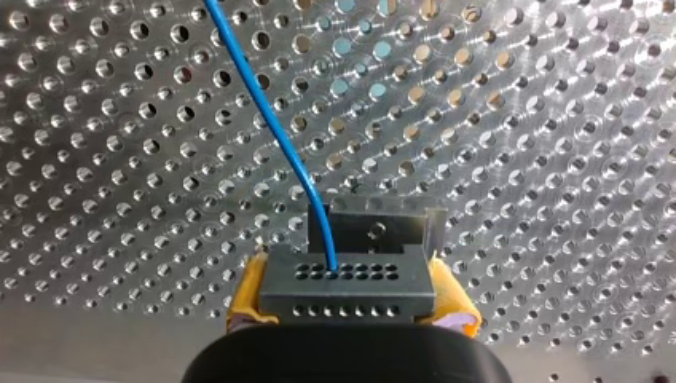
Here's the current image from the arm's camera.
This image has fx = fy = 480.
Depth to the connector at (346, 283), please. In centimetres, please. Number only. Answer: 11.2
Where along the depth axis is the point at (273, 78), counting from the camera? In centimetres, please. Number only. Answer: 24.9
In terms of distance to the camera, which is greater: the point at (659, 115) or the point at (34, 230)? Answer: point at (34, 230)
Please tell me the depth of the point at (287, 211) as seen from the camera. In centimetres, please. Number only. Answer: 28.2
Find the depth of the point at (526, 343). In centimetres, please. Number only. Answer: 31.8
